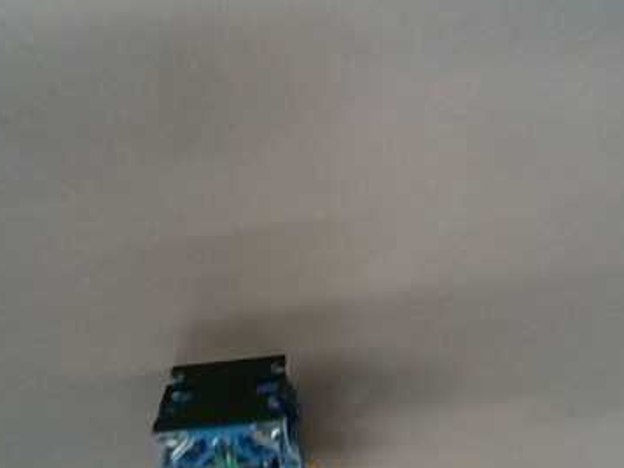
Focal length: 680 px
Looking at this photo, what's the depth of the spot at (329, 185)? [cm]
16.8 cm
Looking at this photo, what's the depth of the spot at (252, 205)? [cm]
16.9 cm
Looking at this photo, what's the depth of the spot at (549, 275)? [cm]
17.9 cm
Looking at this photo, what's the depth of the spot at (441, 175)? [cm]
16.8 cm
